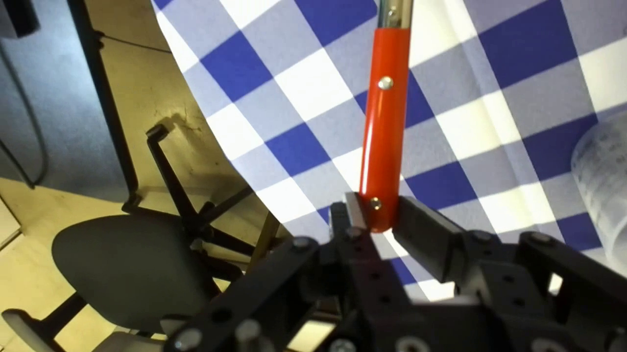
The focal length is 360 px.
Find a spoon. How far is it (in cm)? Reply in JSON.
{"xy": [386, 126], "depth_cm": 15.4}
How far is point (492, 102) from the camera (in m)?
0.249
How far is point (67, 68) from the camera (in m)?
0.274
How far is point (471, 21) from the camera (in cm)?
22.3
